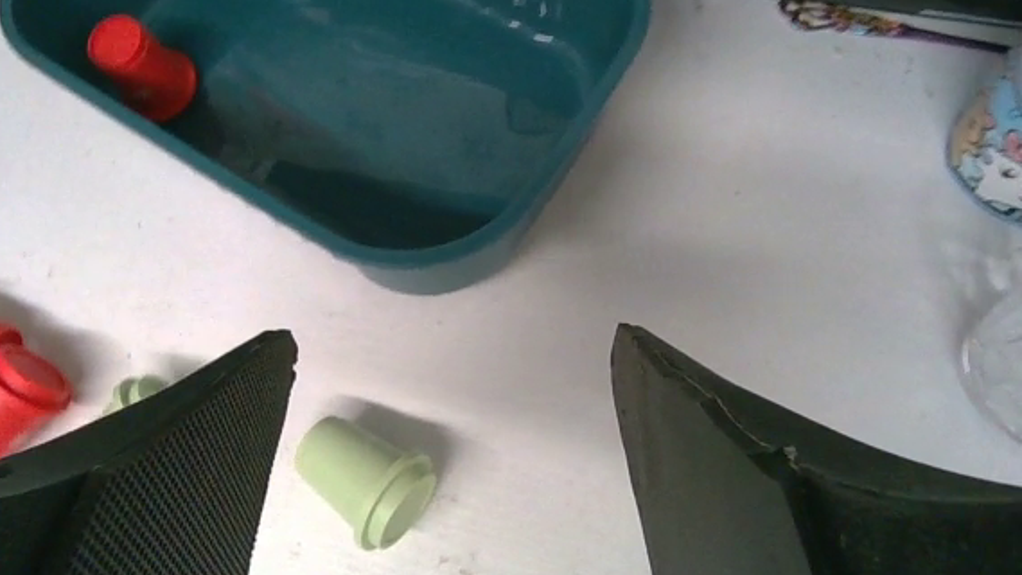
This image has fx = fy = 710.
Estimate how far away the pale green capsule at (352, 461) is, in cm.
24.3
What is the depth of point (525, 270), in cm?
28.6
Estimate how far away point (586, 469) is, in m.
0.254
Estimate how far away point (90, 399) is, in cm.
28.2
